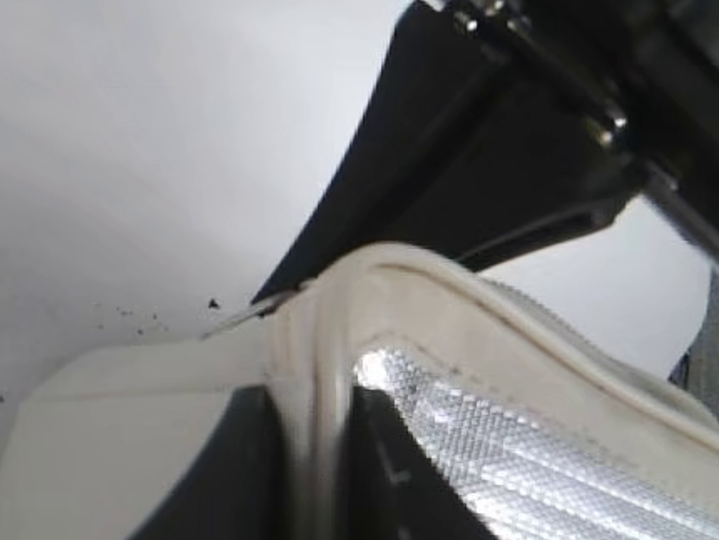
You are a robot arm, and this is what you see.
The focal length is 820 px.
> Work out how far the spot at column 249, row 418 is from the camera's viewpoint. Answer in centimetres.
10.4cm.
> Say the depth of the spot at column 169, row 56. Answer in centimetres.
26.6cm.
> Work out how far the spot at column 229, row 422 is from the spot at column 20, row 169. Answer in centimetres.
16.2cm.
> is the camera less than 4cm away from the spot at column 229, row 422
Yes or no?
No.
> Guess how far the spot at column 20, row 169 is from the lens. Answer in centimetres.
23.4cm.
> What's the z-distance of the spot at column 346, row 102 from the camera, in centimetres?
30.0cm.
